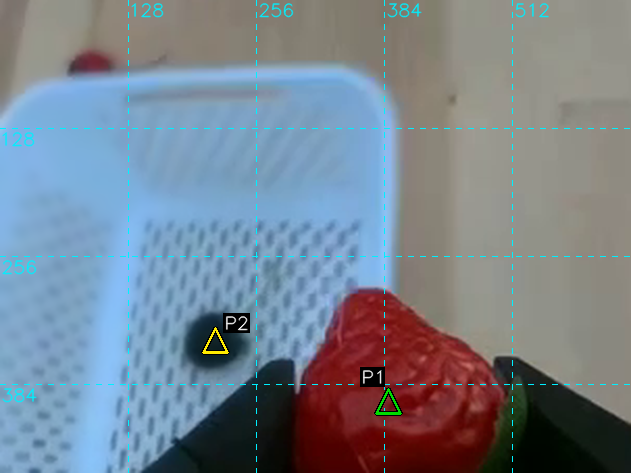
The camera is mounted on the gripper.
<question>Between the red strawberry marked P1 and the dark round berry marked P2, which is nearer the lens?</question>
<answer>The red strawberry</answer>
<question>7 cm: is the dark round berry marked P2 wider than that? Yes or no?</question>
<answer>No</answer>
